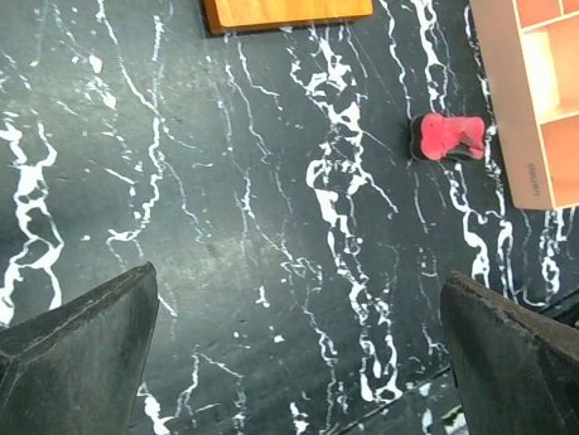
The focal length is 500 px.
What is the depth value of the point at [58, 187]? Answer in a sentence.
In this image, the depth of the point at [58, 187] is roughly 284 millimeters.

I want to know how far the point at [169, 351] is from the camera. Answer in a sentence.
The point at [169, 351] sits 321 millimeters from the camera.

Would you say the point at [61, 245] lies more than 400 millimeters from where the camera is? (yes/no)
No

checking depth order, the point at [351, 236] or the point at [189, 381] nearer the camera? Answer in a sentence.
Between the point at [189, 381] and the point at [351, 236], the nearer to the camera turns out to be the point at [189, 381].

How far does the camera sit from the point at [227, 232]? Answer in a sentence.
From the viewpoint of this photo, the point at [227, 232] is 335 millimeters away.

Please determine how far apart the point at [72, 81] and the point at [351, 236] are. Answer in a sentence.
Between the point at [72, 81] and the point at [351, 236], the distance is 219 millimeters.

